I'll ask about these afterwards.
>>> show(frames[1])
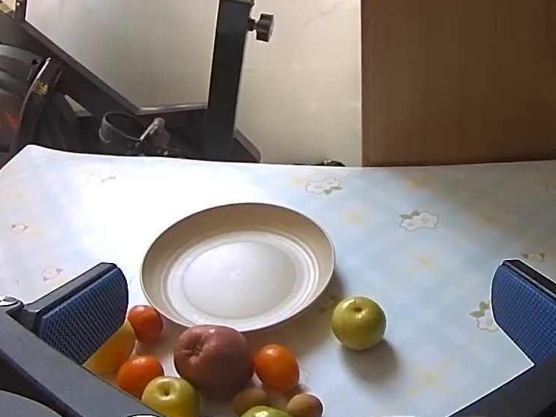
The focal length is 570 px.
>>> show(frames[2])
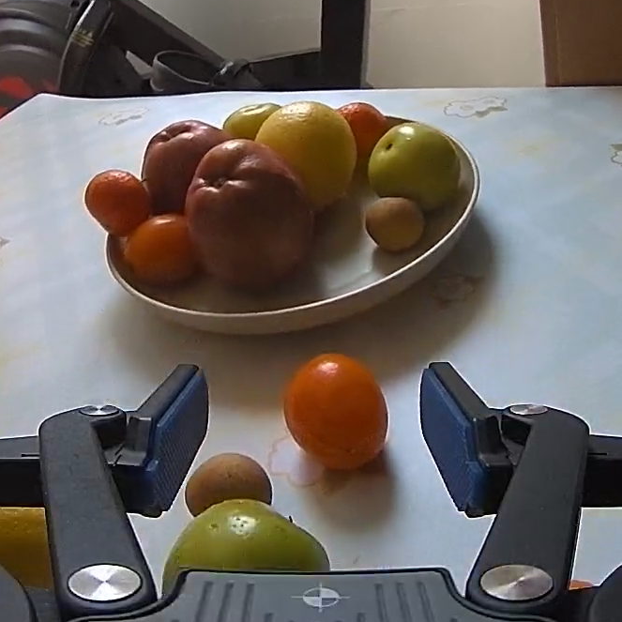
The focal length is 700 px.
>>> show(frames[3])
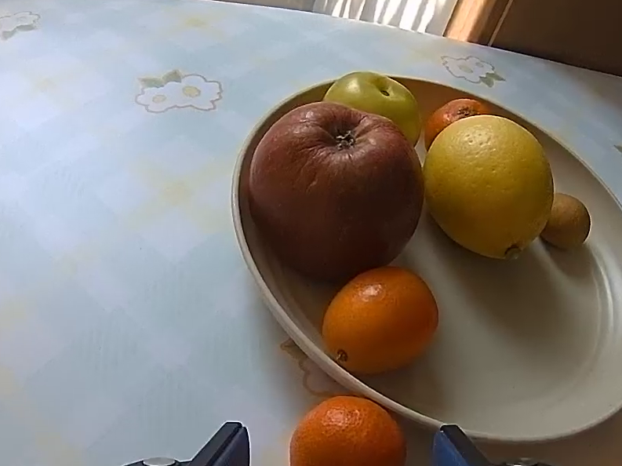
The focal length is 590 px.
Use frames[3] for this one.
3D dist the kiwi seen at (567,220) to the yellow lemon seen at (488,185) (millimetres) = 68
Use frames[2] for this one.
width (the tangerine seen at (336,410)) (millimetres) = 35
